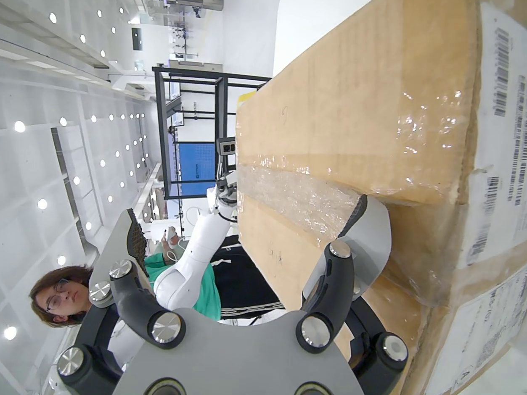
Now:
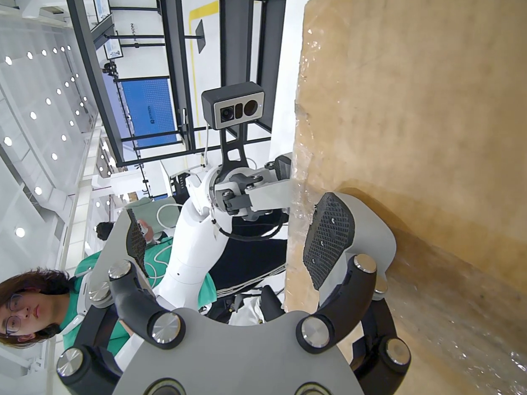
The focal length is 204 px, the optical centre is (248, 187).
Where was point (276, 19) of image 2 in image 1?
hidden
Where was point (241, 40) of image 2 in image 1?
hidden
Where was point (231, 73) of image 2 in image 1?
hidden
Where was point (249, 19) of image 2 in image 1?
hidden
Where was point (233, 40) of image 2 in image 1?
hidden
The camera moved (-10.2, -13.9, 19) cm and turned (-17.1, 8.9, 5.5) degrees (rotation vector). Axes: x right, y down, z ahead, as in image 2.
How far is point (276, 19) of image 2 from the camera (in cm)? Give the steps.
In image 1: hidden, so can't triangulate
Depth by eye ≈ 111.6 cm
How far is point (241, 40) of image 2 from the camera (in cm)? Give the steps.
In image 1: hidden, so can't triangulate
Depth by eye ≈ 101.7 cm
